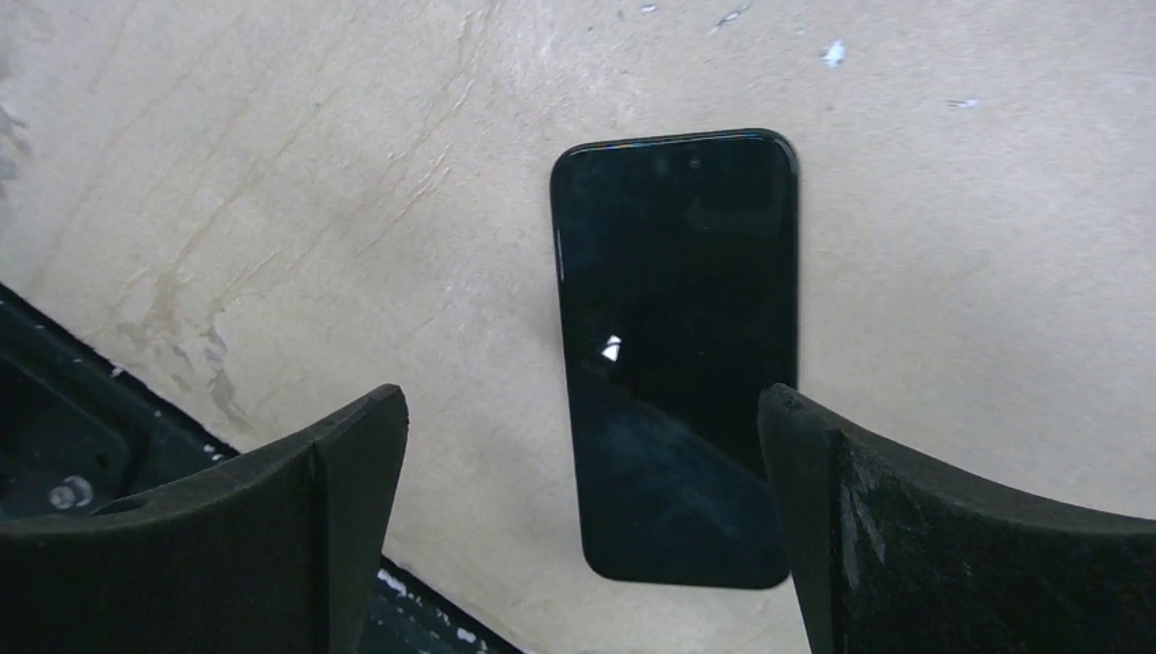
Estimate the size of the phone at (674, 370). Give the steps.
True size ≈ 14.5 cm
Opposite edges: (674, 136), (674, 583)
Size in pixels = 583 - 136 = 447 px
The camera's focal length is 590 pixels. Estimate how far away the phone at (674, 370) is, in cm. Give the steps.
Distance = focal length × true size / size in pixels = 590 × 14.5 / 447 = 19.1 cm
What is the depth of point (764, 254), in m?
0.169
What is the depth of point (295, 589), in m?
0.092
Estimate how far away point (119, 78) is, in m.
0.206
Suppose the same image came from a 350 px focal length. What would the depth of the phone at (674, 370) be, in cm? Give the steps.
Distance = focal length × true size / size in pixels = 350 × 14.5 / 447 = 11.4 cm
